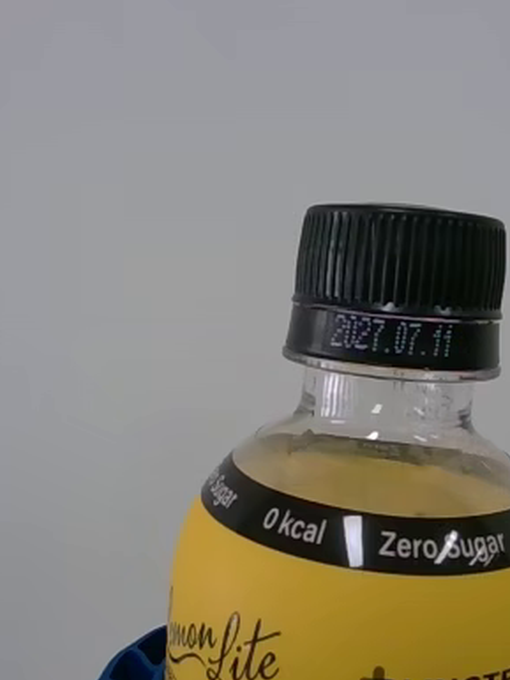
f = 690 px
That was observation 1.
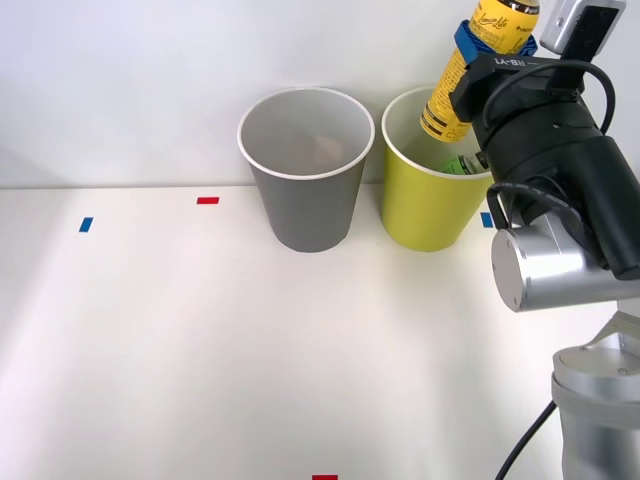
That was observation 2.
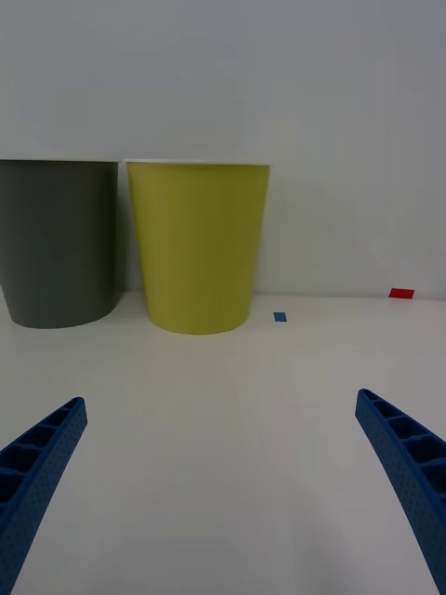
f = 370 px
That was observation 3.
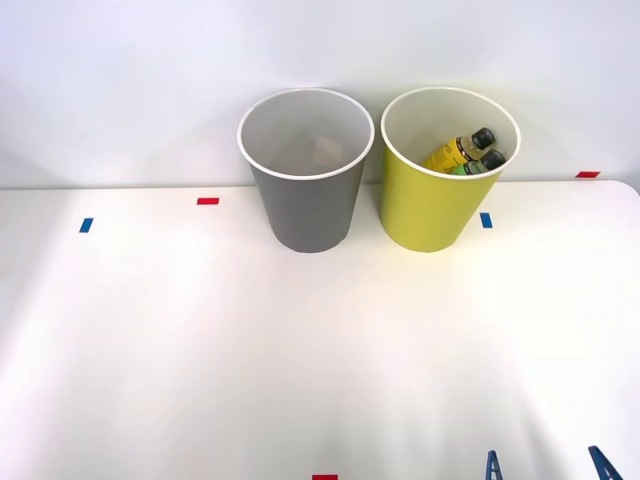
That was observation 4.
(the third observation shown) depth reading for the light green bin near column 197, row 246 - 0.459 metres
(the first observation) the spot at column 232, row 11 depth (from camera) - 0.284 metres
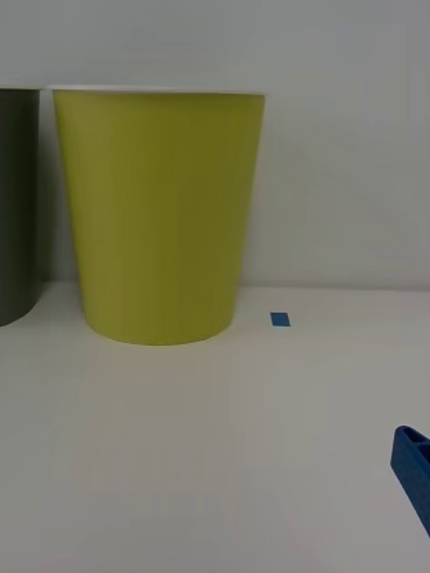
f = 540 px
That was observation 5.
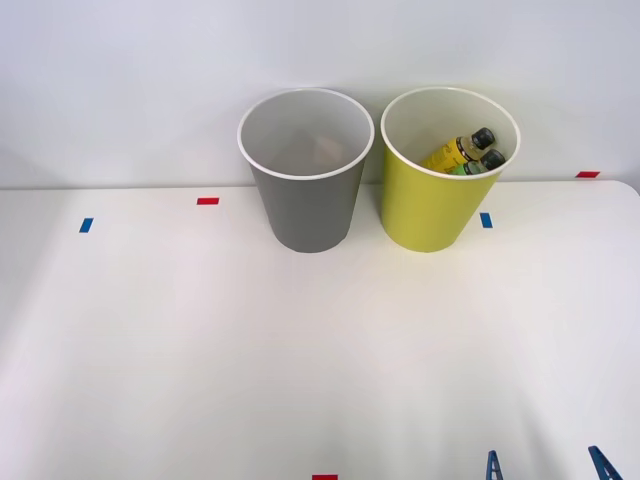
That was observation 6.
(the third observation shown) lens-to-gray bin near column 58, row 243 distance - 0.473 metres
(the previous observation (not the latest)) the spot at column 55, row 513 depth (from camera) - 0.301 metres
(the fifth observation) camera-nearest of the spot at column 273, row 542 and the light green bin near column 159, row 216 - the spot at column 273, row 542
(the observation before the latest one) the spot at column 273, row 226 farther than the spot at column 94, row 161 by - 0.218 metres
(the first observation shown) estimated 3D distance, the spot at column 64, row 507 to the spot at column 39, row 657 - 0.071 metres
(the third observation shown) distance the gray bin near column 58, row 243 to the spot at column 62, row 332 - 0.126 metres
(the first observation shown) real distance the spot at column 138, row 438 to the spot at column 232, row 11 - 0.174 metres
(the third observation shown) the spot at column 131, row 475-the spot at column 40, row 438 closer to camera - the spot at column 40, row 438
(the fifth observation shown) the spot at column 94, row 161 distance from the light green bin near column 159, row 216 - 0.070 metres
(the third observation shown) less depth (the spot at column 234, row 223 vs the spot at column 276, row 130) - the spot at column 234, row 223
